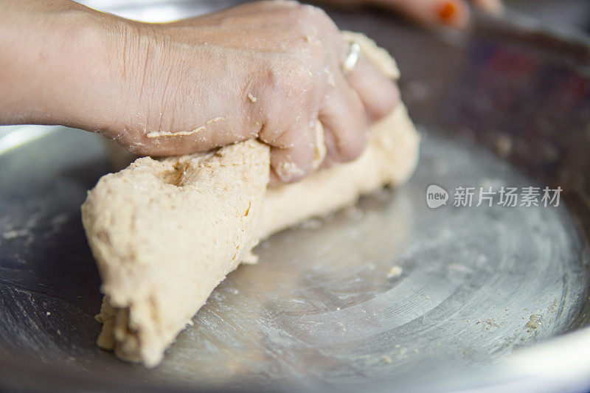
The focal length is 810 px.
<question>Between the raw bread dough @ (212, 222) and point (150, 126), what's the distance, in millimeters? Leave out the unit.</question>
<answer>71</answer>
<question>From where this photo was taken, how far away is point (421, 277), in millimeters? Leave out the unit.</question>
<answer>520</answer>
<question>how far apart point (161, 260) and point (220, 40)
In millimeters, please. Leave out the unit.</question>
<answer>147</answer>
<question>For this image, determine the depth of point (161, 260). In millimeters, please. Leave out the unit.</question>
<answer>412</answer>
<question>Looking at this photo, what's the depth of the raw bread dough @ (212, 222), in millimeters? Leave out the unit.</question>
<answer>441</answer>
